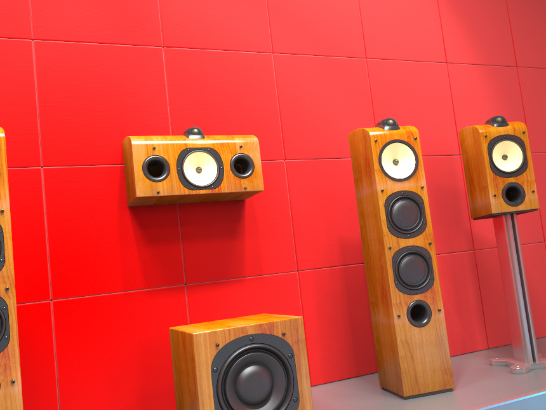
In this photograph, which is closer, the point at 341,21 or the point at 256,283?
the point at 256,283

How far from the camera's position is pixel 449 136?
290 cm

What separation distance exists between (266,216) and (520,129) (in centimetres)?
113

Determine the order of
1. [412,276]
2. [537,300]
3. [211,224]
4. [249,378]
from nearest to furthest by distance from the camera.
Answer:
[249,378] < [412,276] < [211,224] < [537,300]

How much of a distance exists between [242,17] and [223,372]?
1.61m

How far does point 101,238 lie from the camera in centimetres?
220

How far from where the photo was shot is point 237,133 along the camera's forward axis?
2467 millimetres

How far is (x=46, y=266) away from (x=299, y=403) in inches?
41.9

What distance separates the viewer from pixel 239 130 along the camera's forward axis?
247cm

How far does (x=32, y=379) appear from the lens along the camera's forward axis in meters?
2.04

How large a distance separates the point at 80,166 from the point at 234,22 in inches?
37.1

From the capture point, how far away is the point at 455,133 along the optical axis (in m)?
2.92

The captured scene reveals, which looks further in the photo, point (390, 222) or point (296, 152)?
point (296, 152)

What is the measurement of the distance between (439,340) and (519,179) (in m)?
0.76

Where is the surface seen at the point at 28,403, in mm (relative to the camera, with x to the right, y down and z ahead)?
(-866, 705, 2021)

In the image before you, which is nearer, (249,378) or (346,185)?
(249,378)

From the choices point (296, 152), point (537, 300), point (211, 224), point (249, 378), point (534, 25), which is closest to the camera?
point (249, 378)

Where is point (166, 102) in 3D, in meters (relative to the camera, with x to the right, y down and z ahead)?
(-0.45, -0.43, 2.37)

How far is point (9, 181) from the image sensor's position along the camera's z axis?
6.91 feet

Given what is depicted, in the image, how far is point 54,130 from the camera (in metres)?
2.19

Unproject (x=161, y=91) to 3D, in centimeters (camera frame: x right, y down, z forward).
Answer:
(-46, -47, 237)

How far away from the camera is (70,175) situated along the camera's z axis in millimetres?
2189

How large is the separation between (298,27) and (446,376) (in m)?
1.67
